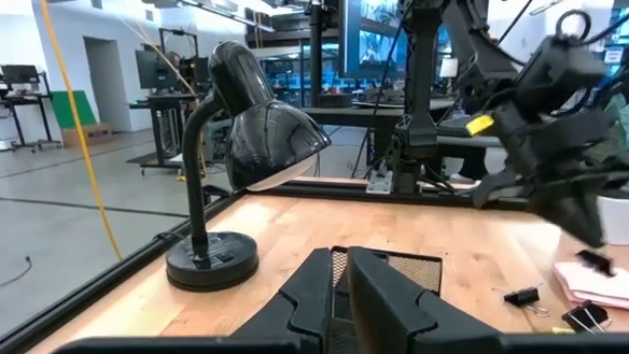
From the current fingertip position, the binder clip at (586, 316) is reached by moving 27.7 centimetres to the right, 17.9 centimetres down and 19.2 centimetres forward.
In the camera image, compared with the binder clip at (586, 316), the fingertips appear higher.
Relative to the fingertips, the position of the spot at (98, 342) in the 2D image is lower.
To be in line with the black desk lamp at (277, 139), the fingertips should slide 3.8 centimetres to the left.
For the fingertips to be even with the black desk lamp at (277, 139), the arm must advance 26.0 centimetres.
